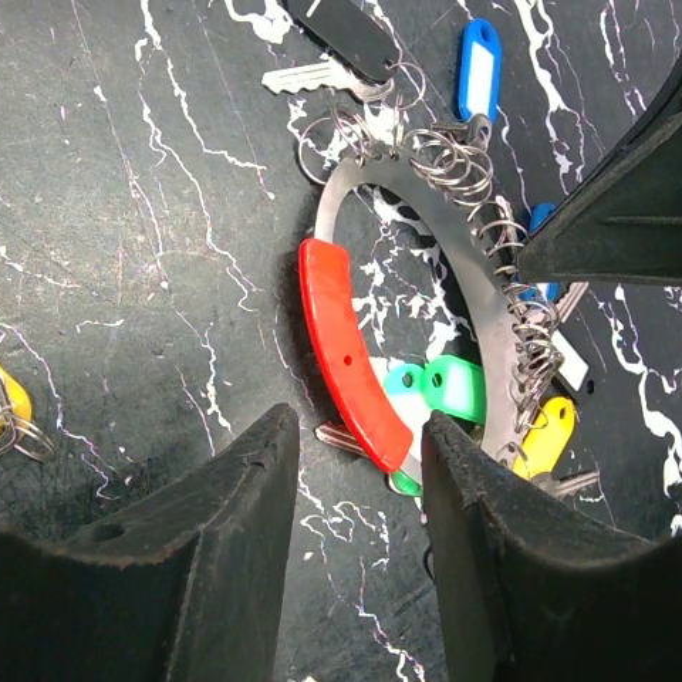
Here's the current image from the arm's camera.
If the photo were cut vertically halfway between the black tag at pixel (345, 34) and the green key at pixel (451, 382), would the black tag at pixel (345, 34) be on the right or left piece?
left
To bring the green key at pixel (451, 382) toward the black tag at pixel (345, 34), should the gripper drag it rightward in the image?
no
